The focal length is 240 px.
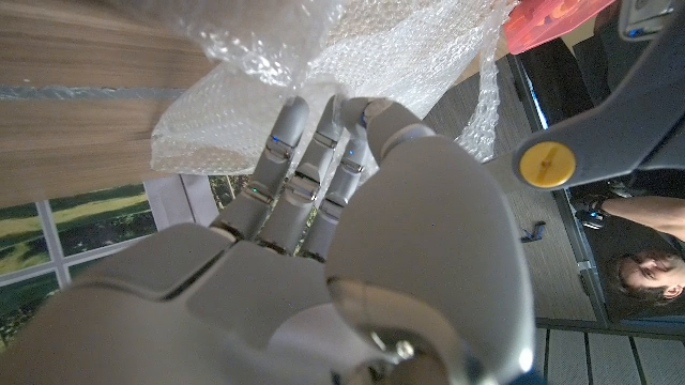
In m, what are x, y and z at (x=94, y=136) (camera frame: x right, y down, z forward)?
(-0.267, -0.063, 0.252)

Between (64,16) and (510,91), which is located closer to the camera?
(64,16)

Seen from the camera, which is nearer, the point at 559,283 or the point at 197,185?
the point at 197,185

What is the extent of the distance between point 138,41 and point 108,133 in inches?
5.53

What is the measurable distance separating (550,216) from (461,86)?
3.355 feet

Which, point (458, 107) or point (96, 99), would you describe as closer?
point (96, 99)

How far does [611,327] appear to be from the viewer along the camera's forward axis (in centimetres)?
155.6

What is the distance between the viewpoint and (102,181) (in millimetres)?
355

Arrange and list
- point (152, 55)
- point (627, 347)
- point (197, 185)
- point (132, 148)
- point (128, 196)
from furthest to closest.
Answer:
point (627, 347), point (197, 185), point (128, 196), point (132, 148), point (152, 55)

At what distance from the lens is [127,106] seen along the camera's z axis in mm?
231

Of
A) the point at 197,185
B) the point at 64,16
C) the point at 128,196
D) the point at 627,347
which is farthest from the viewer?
the point at 627,347

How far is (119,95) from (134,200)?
26.4 cm

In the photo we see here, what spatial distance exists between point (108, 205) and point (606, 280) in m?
2.391

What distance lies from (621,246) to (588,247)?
14.3 cm

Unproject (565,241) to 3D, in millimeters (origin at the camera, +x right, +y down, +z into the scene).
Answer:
(1459, 251, 1587)

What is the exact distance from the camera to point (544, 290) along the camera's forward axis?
5.683ft

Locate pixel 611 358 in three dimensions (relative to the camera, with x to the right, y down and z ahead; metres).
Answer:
(1.585, 0.876, 1.426)

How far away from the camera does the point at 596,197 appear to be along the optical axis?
144.0 cm

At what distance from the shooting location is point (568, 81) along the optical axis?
1.330m

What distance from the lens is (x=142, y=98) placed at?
0.230 m

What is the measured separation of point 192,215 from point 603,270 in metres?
2.244

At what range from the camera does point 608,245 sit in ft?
4.835

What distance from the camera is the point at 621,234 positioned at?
142.7cm
